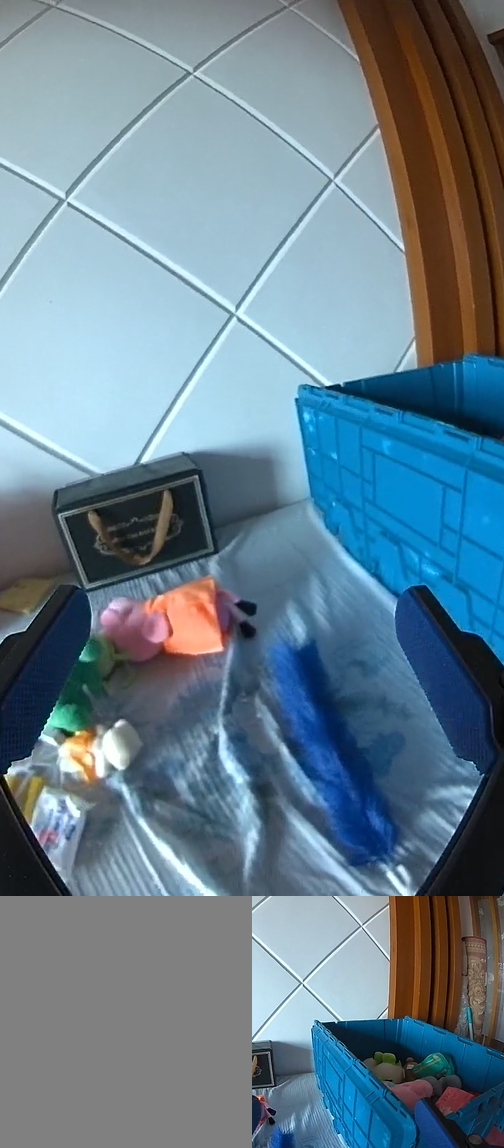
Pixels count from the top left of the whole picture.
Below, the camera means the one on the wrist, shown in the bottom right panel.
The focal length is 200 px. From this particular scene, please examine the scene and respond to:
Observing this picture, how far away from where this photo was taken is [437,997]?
109.2cm

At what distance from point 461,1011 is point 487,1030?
436 mm

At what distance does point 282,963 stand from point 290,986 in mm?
111

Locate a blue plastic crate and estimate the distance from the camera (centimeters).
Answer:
[369,1114], 27.2 centimeters

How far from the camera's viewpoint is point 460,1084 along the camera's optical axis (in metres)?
0.526

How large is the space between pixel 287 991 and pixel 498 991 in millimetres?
1506

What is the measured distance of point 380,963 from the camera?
3.401 feet

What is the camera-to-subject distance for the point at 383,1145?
0.241m

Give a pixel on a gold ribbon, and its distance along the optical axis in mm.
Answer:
[254, 1067], 670 mm

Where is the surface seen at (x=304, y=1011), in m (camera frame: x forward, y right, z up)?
(0.882, -0.340, 0.054)

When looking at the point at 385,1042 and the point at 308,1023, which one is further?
the point at 308,1023

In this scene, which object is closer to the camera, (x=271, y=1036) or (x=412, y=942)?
(x=271, y=1036)

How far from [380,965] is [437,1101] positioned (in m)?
0.780

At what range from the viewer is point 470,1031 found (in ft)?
4.214

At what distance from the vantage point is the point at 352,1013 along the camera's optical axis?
1011 mm

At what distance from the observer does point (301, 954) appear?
82.4cm

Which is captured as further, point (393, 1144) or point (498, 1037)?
point (498, 1037)

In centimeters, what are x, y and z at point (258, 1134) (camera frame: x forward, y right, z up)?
(45.0, -35.1, -34.1)

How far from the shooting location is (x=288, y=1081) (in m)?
0.805
